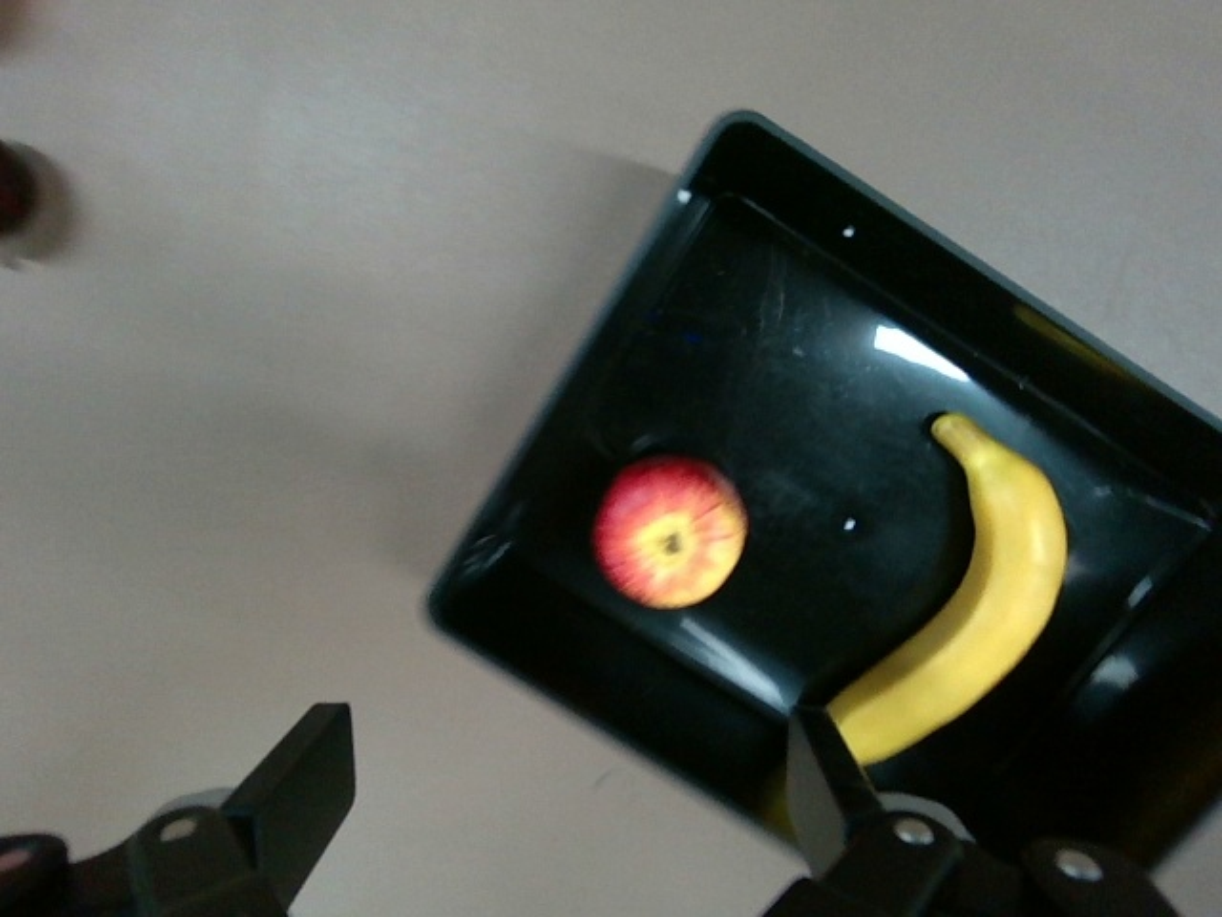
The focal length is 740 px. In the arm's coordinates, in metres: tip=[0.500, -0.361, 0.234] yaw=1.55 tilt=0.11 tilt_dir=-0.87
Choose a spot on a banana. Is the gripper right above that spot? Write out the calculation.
Banana: pixel (999, 610)
Where the gripper would land: (627, 541)
Offset right in the picture ≈ 0.174 m
Offset up in the picture ≈ -0.038 m
Picture right, in the arm's axes = (cos(yaw), sin(yaw)) = (cos(1.55), sin(1.55)) = (0.021, 1.000)
Picture up, in the arm's axes = (-sin(yaw), cos(yaw)) = (-1.000, 0.021)
Move = offset right × picture right + offset up × picture up = 0.174 × (0.021, 1.000) + (-0.038) × (-1.000, 0.021) = (0.042, 0.173) m
New position = tip + move = (0.500, -0.361) + (0.042, 0.173) = (0.542, -0.188) m
Length of the move = √(0.042² + 0.173²) = 0.178 m
Lined up (within 0.02 m)? 0.178 ≥ 0.02, so no
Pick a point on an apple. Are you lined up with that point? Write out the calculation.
Apple: pixel (673, 514)
Where the gripper would land: (627, 541)
Offset right in the picture ≈ 0.021 m
Offset up in the picture ≈ 0.013 m
Picture right, in the arm's axes = (cos(yaw), sin(yaw)) = (cos(1.55), sin(1.55)) = (0.021, 1.000)
Picture up, in the arm's axes = (-sin(yaw), cos(yaw)) = (-1.000, 0.021)
Move = offset right × picture right + offset up × picture up = 0.021 × (0.021, 1.000) + 0.013 × (-1.000, 0.021) = (-0.013, 0.021) m
New position = tip + move = (0.500, -0.361) + (-0.013, 0.021) = (0.487, -0.340) m
Length of the move = √((-0.013)² + 0.021²) = 0.025 m
Lined up (within 0.02 m)? 0.025 ≥ 0.02, so no
